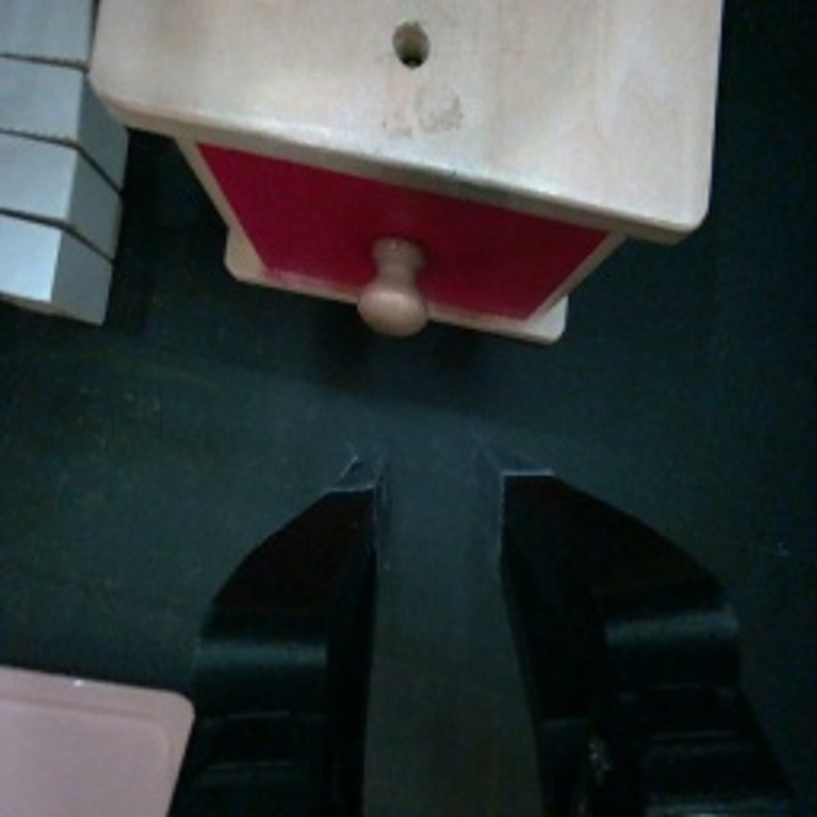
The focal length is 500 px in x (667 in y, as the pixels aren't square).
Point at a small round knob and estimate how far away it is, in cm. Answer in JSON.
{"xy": [394, 304], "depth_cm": 16.1}
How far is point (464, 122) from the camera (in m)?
0.119
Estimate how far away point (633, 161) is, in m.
0.120
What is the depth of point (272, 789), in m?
0.067
